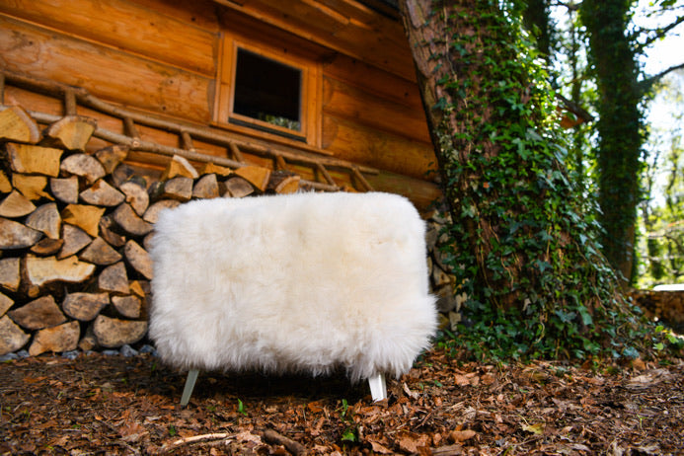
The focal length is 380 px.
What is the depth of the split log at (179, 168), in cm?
264.5
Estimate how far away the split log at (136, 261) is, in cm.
258.6
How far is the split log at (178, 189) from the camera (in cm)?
260.5
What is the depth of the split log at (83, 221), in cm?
238.5
